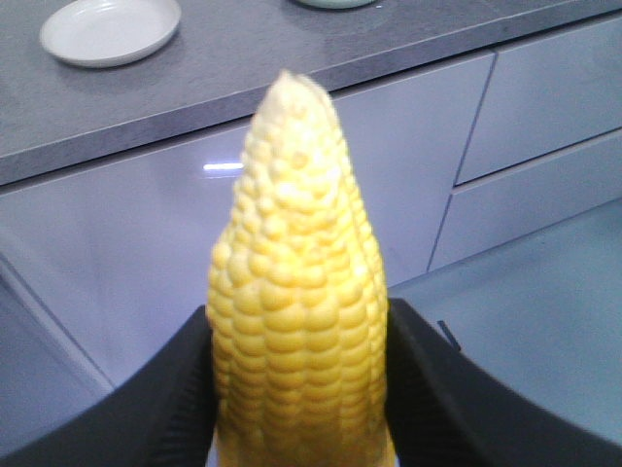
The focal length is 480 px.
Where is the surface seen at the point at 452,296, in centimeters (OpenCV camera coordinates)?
(46.0, 25.5, 146.0)

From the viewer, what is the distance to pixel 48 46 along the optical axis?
2.164 ft

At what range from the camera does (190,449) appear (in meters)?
0.080

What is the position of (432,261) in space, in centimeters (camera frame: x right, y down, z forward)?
(37.3, 13.8, 135.3)

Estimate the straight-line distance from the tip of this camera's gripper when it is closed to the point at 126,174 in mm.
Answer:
588

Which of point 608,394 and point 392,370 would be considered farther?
point 608,394

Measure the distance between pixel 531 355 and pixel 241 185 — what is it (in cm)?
147.1

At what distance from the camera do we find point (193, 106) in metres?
0.613

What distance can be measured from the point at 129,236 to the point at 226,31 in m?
0.345

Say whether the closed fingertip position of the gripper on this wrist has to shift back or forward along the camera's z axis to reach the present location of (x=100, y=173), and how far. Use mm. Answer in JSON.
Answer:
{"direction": "forward", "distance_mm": 515}

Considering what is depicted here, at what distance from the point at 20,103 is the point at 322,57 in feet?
1.310

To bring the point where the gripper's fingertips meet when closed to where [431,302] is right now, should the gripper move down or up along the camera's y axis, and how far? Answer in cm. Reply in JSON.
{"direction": "down", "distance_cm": 24.2}

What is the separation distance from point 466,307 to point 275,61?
1057 mm

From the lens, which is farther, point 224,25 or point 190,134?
point 224,25

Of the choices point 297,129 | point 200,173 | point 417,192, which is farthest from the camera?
point 417,192

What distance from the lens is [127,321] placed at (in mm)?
903

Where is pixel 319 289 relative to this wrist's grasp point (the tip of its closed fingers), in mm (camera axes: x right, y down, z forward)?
(3, -16, -35)

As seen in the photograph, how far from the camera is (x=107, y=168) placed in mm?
635

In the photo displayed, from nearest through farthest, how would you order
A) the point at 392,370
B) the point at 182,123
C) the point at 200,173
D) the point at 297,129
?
the point at 297,129
the point at 392,370
the point at 182,123
the point at 200,173

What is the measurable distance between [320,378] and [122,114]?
1.902 ft

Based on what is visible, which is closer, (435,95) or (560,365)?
(435,95)

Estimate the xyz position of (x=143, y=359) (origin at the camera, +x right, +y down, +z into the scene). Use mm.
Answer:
(-331, 311, 1020)

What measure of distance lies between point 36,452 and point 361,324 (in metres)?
0.054

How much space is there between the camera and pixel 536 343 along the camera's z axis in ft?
4.469

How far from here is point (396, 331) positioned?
0.327 ft

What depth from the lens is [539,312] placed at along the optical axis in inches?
56.10

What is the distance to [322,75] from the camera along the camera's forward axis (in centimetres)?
66.7
